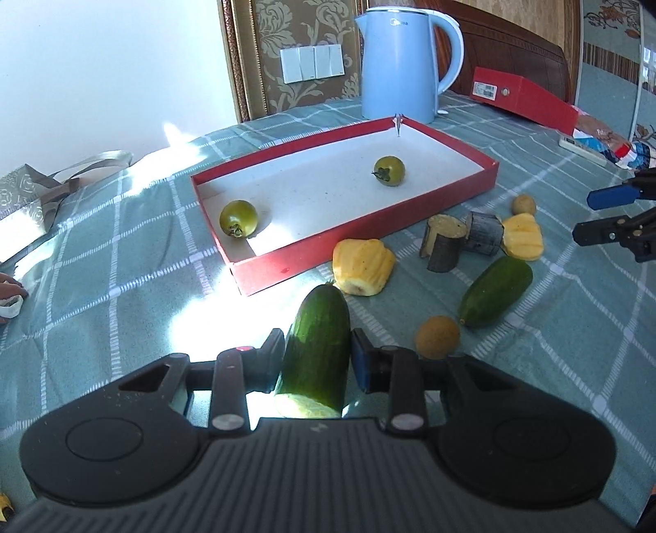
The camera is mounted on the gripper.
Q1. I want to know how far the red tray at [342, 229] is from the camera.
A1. around 229mm

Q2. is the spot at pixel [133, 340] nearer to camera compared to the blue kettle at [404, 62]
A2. yes

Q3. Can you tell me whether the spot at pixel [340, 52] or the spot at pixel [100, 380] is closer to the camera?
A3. the spot at pixel [100, 380]

